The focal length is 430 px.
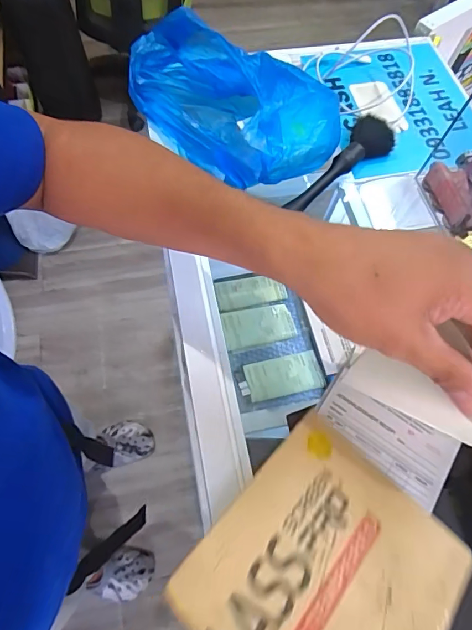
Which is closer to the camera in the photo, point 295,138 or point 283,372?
point 295,138

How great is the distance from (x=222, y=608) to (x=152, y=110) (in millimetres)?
452

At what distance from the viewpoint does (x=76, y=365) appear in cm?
142.4

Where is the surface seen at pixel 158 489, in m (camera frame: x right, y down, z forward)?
(-0.229, 0.493, 1.302)

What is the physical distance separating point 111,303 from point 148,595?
845mm

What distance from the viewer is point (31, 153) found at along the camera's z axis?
1.011 feet

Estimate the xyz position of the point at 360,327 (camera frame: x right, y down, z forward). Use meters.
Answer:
(0.070, 0.005, 0.250)

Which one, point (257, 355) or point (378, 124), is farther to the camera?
point (257, 355)

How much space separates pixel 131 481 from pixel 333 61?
1.20 meters

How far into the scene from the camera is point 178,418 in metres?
1.37

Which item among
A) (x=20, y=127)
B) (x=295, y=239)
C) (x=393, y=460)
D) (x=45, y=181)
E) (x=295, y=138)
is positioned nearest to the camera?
(x=295, y=239)

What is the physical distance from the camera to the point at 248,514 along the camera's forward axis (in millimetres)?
301

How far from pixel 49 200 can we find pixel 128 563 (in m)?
1.15

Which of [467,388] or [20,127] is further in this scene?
[20,127]

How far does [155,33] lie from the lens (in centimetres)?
46.2

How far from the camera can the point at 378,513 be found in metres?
0.32

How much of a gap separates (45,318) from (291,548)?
1.32 metres

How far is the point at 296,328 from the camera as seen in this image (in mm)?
931

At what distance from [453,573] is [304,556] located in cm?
9.9

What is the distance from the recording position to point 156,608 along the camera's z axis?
4.070 feet

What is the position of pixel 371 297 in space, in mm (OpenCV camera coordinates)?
(73, -11, 239)

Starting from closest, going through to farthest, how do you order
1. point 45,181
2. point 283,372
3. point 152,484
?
point 45,181 → point 283,372 → point 152,484

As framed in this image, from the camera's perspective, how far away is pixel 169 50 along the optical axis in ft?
1.53
